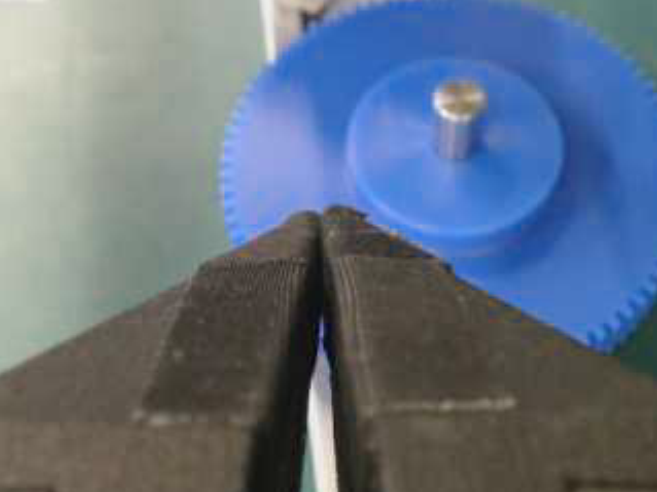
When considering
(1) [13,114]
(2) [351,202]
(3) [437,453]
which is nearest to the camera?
(3) [437,453]

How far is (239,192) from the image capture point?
0.341m

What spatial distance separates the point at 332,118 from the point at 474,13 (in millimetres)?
53

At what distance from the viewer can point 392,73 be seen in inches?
13.63

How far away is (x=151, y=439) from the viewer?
0.083 metres

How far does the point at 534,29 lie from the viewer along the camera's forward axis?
36.5 cm

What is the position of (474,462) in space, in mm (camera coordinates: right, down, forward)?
(9, 13, 81)

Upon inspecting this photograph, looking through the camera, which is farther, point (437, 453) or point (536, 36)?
point (536, 36)

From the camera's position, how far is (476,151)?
0.333 metres

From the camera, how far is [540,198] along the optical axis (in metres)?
0.326

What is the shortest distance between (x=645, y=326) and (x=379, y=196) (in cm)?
9.6

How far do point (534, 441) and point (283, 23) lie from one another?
0.334 metres

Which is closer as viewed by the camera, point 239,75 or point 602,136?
point 602,136

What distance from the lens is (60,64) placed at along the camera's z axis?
428 millimetres

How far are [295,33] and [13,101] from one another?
0.092 m

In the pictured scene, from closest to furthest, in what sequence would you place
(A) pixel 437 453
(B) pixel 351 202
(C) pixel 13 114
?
(A) pixel 437 453, (B) pixel 351 202, (C) pixel 13 114

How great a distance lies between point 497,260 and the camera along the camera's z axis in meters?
0.330

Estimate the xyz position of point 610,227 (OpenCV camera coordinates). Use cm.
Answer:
(7.0, -0.5, 33.4)

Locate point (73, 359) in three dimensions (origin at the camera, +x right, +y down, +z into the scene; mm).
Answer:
(-19, 8, 99)

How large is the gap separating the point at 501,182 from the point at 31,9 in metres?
0.189

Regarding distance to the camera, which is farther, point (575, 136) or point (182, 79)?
point (182, 79)

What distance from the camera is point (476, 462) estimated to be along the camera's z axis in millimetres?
81
